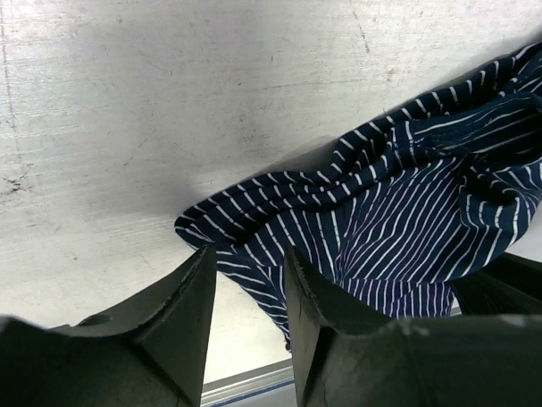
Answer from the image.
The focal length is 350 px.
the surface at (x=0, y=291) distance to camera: 6 inches.
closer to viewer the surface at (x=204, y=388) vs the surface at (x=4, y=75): The surface at (x=4, y=75).
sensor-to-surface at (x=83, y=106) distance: 4 inches.
